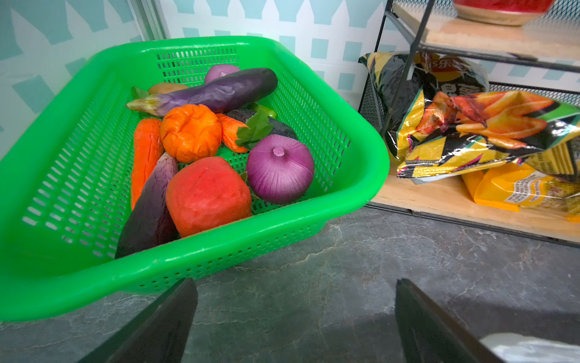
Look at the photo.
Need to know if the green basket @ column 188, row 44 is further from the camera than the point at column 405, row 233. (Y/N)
Y
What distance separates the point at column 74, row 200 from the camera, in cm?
16 cm
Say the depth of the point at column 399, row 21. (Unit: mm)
180 mm
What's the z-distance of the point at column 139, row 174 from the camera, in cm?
21 cm
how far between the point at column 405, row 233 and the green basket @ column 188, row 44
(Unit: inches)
15 in
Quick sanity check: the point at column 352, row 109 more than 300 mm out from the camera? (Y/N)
N
